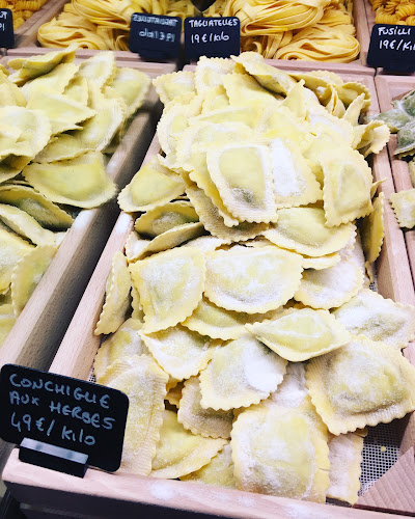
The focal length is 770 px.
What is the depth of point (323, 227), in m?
0.485
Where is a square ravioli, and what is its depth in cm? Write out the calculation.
Pixel: (280, 454)
Edge pixels: (234, 422), (328, 485)
Size in the image = sqrt((328 - 234)^2 + (485 - 422)^2) = 113 px
Actual size ≈ 5.7 cm
Depth = focal length * actual size / size in the image = 770 * 5.7 / 113 = 38.8 cm
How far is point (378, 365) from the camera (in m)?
0.422
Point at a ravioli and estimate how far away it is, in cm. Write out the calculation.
Pixel: (141, 411)
Edge pixels: (139, 474), (142, 355)
Size in the image = sqrt((142 - 139)^2 + (474 - 355)^2) = 119 px
Actual size ≈ 6.5 cm
Depth = focal length * actual size / size in the image = 770 * 6.5 / 119 = 42.1 cm
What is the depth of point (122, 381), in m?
0.423
